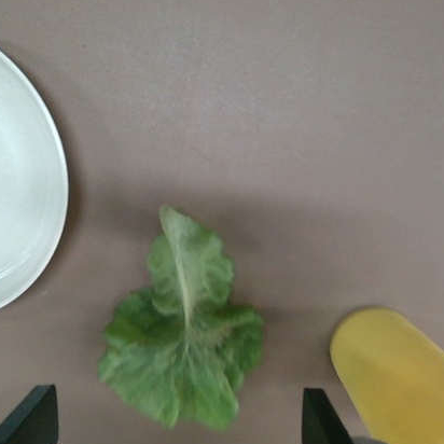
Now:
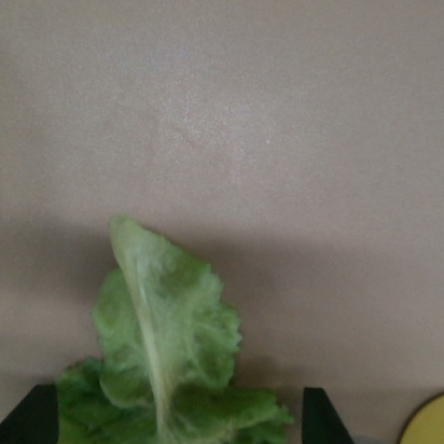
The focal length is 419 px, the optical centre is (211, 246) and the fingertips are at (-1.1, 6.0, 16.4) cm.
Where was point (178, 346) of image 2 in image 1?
[197, 278]
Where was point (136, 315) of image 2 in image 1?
[174, 260]
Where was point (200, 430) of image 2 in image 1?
[210, 326]
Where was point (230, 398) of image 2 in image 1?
[227, 309]
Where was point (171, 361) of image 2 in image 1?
[194, 287]
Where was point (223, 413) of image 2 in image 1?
[223, 317]
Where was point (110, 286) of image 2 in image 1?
[157, 244]
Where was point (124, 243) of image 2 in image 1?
[167, 220]
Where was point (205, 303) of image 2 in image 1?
[213, 254]
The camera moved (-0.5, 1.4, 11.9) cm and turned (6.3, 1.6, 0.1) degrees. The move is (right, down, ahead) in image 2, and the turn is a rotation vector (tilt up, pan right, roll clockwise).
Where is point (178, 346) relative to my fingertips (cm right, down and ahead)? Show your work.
In image 1: (197, 278)
Lens distortion: small
Corrected for the turn = (197, 278) rotated by (-6.3, -1.6, -0.1) degrees = (185, 325)
Disparity in y = 325 - 346 = -21 px
Pixels from centre = 325 - 246 = 79 px
Depth = (focal length * move down - pixels from centre * move ahead) / disparity = (419 * 1.4 - 79 * 11.9) / (-21) = (586.6 - 940.1) / (-21) = -353.5 / (-21) = 16.8 cm
Right of the camera = (x - centre x) * depth / focal length = (178 - 211) * 16.8 / 419 = -1.3 cm
Down from the camera = (y - centre y) * depth / focal length = (346 - 246) * 16.8 / 419 = 4.0 cm
From the fingertips = (right, down, depth) - fingertips = (-1.3, 4.0, 16.8) - (-1.1, 6.0, 16.4) = (-0.2, -2.0, 0.4) cm
If I closed now, would that point be between the fingertips? no
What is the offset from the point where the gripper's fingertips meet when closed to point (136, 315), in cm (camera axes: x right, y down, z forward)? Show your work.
In image 1: (174, 260)
Lens distortion: small, but there's too little parallax to triangulate reliably
Depth by eye ~ 16.8 cm
Right of the camera = (x - centre x) * depth / focal length = (136 - 211) * 16.8 / 419 = -3.0 cm
Down from the camera = (y - centre y) * depth / focal length = (315 - 246) * 16.8 / 419 = 2.8 cm
From the fingertips = (right, down, depth) - fingertips = (-3.0, 2.8, 16.8) - (-1.1, 6.0, 16.4) = (-1.9, -3.2, 0.4) cm
If I closed now, would that point be between the fingertips? no
